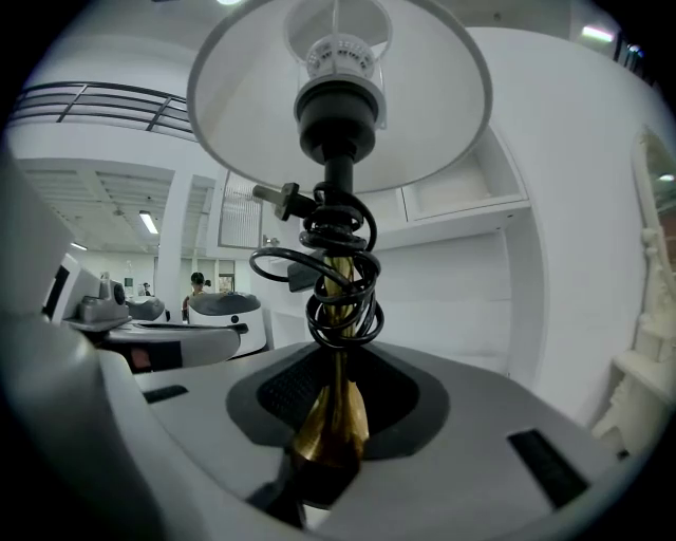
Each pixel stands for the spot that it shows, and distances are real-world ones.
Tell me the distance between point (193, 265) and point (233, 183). 548.3 cm
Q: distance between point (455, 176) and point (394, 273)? 44.0 cm
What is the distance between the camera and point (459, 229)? 37.7 cm
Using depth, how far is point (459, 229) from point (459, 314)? 29.5 cm
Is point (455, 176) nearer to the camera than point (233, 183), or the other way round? Point (455, 176)
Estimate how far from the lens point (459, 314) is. 46.6 cm
